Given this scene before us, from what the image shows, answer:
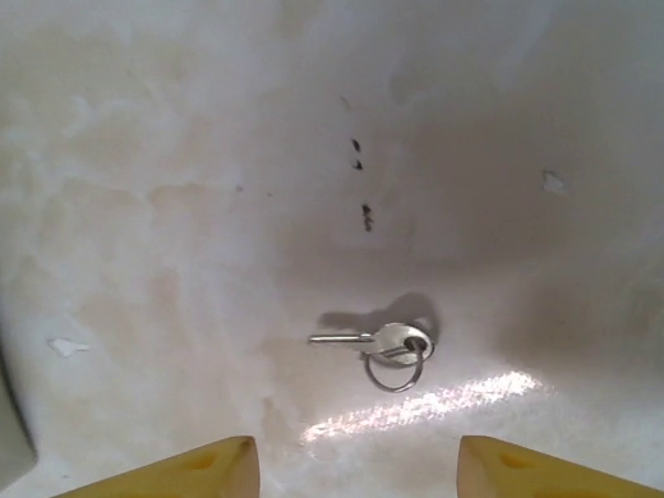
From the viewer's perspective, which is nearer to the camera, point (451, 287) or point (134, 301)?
point (451, 287)

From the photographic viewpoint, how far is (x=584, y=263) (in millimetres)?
99

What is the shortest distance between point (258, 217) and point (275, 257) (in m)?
0.01

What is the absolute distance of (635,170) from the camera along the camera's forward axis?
3.63 inches

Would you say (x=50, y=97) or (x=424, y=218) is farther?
(x=50, y=97)

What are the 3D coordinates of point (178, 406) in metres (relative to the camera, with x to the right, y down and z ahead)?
(-0.047, 0.048, 0.152)

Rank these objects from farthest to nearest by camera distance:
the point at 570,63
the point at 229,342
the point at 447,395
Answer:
the point at 229,342
the point at 447,395
the point at 570,63

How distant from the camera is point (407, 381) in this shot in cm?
12.1

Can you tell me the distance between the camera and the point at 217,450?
0.08 metres

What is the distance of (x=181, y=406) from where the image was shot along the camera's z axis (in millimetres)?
151

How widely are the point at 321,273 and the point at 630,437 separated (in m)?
0.08

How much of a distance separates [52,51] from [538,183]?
0.13 metres

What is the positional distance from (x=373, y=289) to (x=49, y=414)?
13.3 cm

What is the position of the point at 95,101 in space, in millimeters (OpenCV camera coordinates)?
(-62, -39, 136)

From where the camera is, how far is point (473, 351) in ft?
0.37

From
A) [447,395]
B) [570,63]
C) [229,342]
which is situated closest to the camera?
[570,63]

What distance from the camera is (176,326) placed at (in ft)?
0.47

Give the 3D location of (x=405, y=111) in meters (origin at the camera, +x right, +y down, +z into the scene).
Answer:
(0.015, -0.029, 0.106)

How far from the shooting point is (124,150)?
0.14 metres

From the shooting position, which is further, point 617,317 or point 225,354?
point 225,354

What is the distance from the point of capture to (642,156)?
0.299 feet

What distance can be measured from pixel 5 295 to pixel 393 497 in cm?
14.0

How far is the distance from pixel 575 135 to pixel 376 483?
0.324 ft
